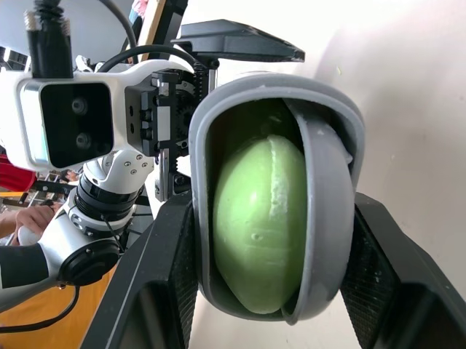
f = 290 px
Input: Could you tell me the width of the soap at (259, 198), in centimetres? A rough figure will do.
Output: roughly 2 centimetres
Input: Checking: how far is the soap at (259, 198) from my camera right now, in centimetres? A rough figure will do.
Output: roughly 6 centimetres
